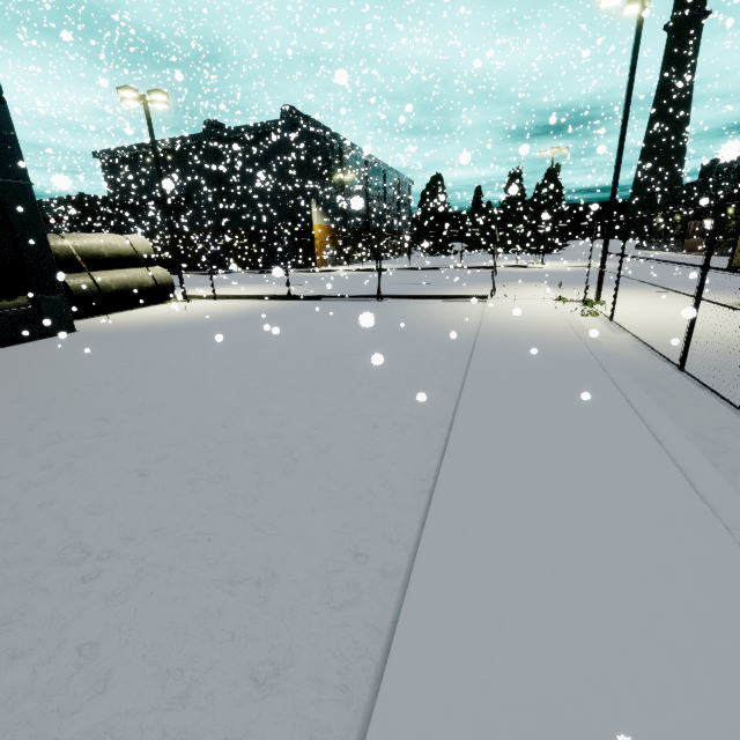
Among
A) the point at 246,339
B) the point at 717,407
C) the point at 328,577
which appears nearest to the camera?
the point at 328,577

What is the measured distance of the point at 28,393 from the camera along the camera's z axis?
7734 mm

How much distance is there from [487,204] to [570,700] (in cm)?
8427

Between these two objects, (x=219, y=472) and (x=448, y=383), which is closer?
(x=219, y=472)

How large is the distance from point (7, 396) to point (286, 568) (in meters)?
8.19

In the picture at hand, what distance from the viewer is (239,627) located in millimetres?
2721

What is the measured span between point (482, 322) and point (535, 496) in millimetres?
8690

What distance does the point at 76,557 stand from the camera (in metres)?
3.43

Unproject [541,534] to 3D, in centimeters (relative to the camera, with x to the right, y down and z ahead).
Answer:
(151, 145, 325)

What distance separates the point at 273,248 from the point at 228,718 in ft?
159

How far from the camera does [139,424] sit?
6059 millimetres

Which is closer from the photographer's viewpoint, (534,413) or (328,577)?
(328,577)

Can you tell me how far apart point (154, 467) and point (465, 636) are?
421 centimetres

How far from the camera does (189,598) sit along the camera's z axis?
9.75 feet

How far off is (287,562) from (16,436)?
5554mm

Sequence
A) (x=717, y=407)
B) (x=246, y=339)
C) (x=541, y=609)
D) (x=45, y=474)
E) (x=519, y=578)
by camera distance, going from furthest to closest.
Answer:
(x=246, y=339) > (x=717, y=407) > (x=45, y=474) > (x=519, y=578) > (x=541, y=609)

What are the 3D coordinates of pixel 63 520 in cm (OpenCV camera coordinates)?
(-325, 160, 391)

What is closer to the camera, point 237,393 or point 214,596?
point 214,596

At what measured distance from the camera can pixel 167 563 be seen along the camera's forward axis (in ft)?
10.9

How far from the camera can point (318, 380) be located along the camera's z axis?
25.2 feet

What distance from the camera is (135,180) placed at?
49.3 m

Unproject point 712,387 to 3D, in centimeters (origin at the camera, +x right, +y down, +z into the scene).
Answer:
(600, 31, 647)

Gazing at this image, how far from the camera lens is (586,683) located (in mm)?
2158
